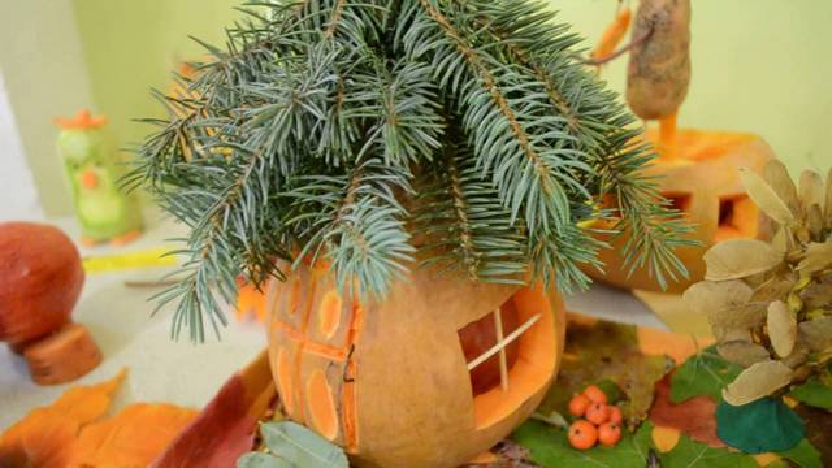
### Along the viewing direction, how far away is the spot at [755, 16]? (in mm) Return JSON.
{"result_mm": 813}

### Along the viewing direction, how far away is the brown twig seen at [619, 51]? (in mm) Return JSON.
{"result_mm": 793}

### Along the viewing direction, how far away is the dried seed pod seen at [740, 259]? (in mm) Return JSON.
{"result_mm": 605}

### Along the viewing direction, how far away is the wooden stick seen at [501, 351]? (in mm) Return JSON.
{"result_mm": 640}

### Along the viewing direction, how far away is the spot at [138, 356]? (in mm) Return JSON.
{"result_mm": 863}

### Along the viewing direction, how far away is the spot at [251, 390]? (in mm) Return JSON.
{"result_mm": 734}

